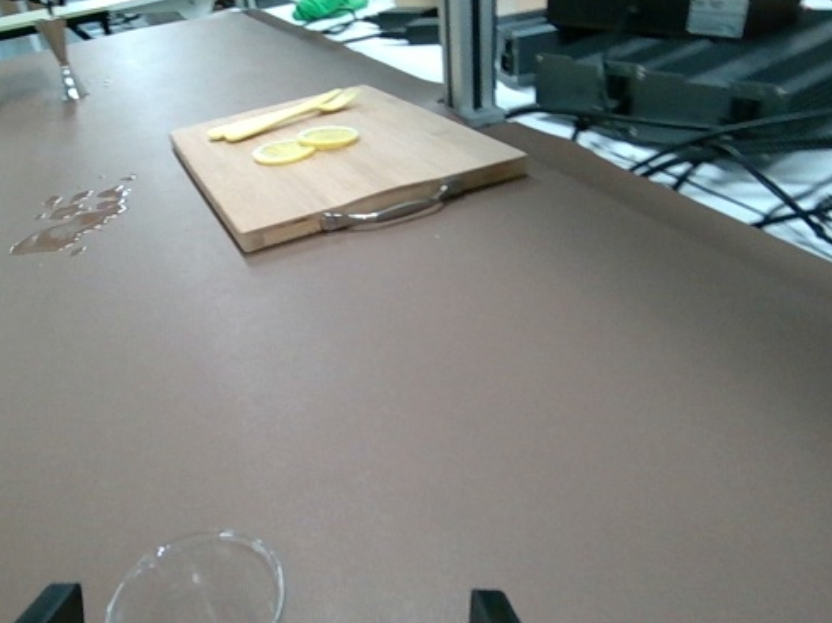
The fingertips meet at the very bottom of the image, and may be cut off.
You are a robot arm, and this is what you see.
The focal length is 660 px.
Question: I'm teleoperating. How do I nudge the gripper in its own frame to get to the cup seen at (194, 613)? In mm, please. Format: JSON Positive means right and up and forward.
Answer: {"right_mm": -36, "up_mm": -39, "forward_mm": 69}

